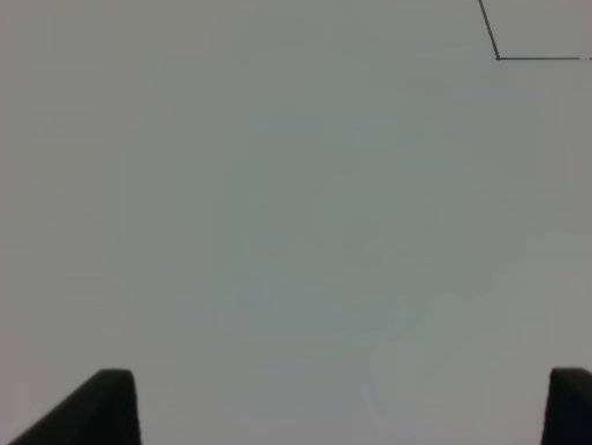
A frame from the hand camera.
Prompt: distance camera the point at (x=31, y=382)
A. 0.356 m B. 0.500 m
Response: A

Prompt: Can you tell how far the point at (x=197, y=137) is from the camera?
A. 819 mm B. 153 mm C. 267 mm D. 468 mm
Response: D

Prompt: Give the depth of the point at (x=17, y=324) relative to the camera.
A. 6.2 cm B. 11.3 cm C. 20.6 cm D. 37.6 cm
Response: D

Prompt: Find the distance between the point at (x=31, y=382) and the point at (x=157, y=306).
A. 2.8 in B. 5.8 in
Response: A

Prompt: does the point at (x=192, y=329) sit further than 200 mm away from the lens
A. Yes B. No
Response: A

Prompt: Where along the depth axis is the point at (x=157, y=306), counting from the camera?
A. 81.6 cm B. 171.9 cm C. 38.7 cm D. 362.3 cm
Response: C

